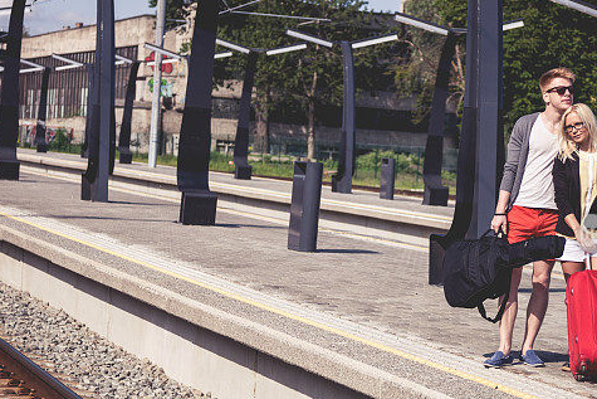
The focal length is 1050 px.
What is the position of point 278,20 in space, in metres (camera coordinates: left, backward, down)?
(1.32, -70.91, -11.93)

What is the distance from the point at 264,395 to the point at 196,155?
10488 mm

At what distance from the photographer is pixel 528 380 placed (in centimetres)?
646

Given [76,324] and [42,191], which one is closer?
[76,324]

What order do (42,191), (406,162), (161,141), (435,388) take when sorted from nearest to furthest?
1. (435,388)
2. (42,191)
3. (406,162)
4. (161,141)

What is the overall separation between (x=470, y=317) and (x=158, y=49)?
34.3m

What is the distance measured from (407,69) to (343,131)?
42.6 metres

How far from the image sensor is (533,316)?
23.0 feet

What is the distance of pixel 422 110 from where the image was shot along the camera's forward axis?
7712cm

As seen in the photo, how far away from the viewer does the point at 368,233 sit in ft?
73.7

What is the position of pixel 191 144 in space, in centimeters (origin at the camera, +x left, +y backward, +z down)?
(178, -1772, -92)

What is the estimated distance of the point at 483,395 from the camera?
19.1ft

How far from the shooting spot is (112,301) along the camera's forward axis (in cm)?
1070

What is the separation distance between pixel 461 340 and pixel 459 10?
55.9 m

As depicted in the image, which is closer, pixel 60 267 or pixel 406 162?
pixel 60 267

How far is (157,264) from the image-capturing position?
1122 centimetres

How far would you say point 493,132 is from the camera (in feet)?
34.8

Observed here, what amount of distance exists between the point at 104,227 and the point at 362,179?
132 feet

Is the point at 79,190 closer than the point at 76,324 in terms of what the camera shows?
No

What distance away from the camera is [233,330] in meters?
7.82

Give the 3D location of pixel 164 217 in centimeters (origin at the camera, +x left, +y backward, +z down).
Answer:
(244, -1924, 32)

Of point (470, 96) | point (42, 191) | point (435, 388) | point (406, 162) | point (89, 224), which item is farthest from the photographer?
point (406, 162)

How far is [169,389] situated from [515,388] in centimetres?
352
